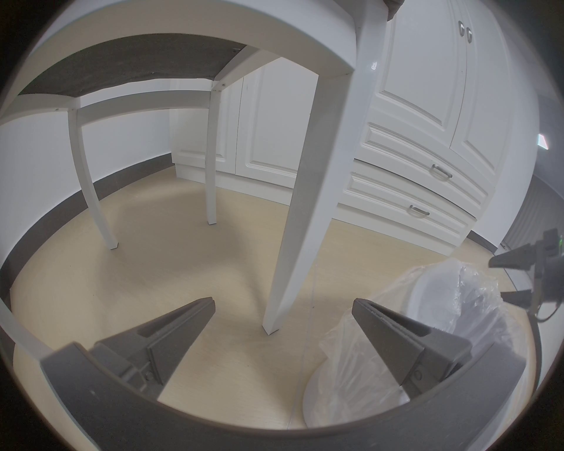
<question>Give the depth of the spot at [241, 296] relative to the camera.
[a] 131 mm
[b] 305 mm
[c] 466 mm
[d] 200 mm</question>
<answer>[b]</answer>
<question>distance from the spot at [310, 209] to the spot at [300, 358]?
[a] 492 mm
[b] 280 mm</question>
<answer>[b]</answer>
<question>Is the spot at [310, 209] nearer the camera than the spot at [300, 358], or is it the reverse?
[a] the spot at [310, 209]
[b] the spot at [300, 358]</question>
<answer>[a]</answer>
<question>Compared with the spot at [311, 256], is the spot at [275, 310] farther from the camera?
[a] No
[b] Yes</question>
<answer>[b]</answer>
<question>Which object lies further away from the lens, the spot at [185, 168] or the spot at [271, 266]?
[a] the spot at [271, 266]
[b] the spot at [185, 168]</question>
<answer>[b]</answer>
